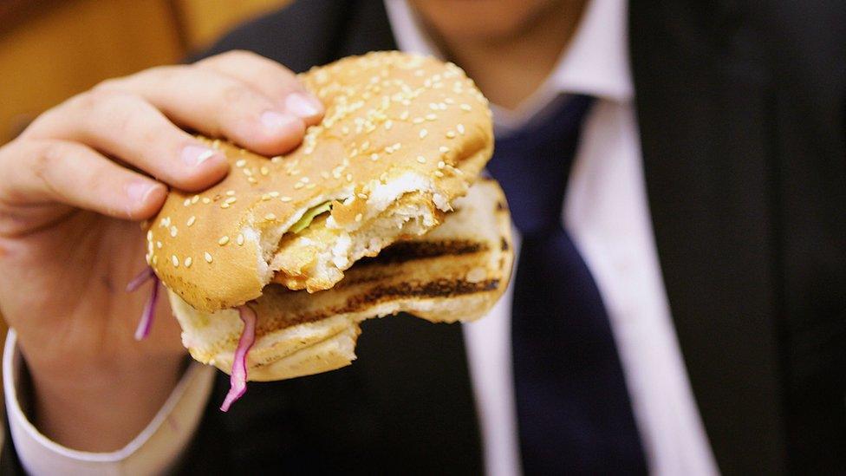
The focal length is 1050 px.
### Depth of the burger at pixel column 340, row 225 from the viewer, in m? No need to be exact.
0.28 metres.

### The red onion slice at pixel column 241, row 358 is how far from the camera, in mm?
291 millimetres.

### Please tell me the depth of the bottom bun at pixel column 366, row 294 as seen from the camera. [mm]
303 millimetres.

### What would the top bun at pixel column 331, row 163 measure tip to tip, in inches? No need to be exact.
4 inches.

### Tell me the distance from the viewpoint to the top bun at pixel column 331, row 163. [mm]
291 millimetres.

